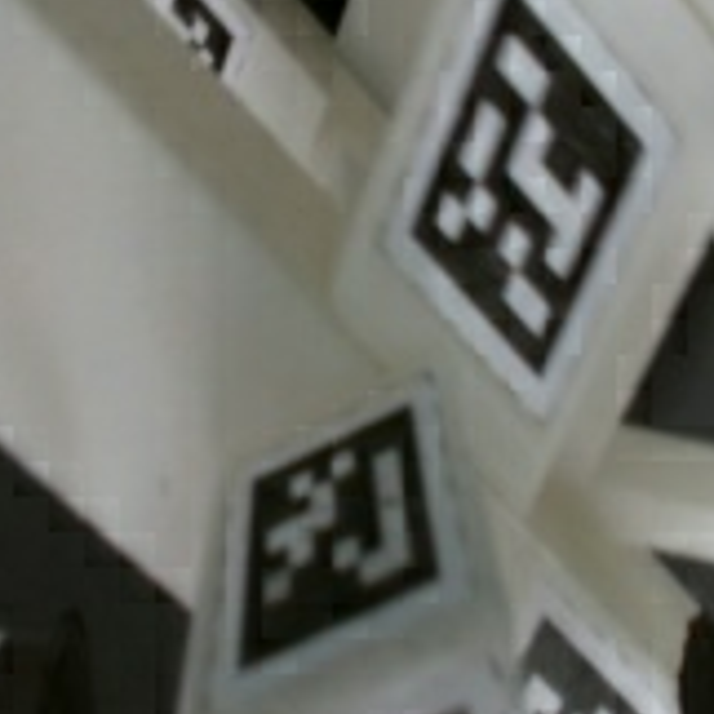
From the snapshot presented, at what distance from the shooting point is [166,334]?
0.283 feet

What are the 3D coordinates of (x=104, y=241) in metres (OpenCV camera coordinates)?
(-0.031, -0.008, 0.084)

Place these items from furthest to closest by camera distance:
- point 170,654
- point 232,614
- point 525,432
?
1. point 170,654
2. point 525,432
3. point 232,614

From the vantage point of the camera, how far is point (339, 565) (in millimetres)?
69

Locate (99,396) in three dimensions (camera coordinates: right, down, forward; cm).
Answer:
(-3.2, 0.3, 8.7)

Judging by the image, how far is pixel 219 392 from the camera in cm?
8.8

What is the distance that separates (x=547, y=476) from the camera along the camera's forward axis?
101 millimetres

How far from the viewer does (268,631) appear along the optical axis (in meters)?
0.067

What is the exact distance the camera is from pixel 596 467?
0.346ft

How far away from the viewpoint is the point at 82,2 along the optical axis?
0.085 metres

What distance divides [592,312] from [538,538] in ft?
0.062

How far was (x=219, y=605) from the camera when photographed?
72mm

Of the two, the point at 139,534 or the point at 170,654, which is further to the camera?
the point at 170,654

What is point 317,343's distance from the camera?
87mm

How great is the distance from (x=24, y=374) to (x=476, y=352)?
56 millimetres

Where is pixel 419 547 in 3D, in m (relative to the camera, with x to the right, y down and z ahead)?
(0.006, 0.010, 0.067)

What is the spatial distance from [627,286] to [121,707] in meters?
0.179

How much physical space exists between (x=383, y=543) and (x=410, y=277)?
0.024m

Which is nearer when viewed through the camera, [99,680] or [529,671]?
[529,671]

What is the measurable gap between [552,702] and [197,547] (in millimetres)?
51

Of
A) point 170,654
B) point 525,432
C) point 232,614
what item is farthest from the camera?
point 170,654
